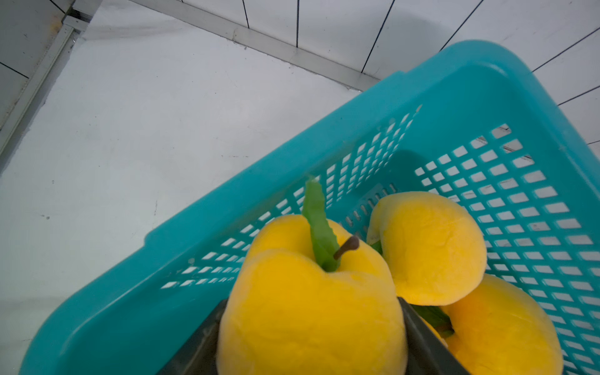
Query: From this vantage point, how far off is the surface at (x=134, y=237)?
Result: Looks like 18.0 cm.
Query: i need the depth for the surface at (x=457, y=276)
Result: 12.1 cm, roughly.
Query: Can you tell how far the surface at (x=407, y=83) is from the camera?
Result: I'd estimate 10.6 cm.
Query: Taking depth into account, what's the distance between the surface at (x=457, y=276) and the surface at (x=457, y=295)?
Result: About 1.2 cm.
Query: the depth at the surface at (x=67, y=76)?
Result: Estimated at 19.3 cm.
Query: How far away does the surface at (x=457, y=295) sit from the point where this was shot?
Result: 12.4 cm.
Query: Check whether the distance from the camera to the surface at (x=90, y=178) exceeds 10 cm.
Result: Yes.
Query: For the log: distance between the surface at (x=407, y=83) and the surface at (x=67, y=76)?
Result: Close to 28.9 cm.
